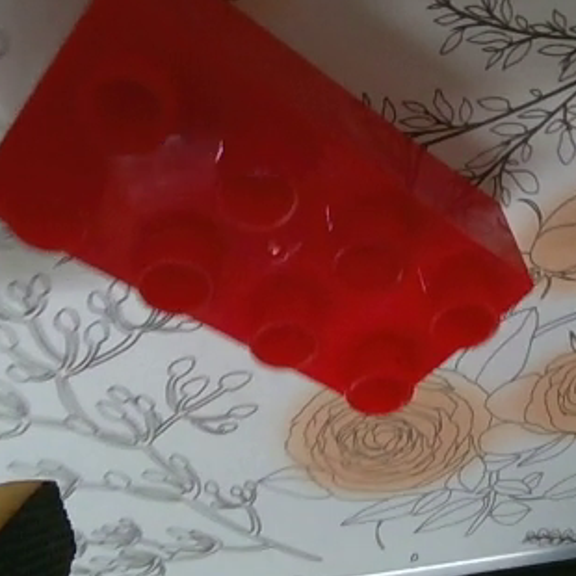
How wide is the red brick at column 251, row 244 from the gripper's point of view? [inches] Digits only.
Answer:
1.4
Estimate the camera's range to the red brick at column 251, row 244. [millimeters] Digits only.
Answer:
86
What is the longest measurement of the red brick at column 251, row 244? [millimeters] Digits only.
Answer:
61
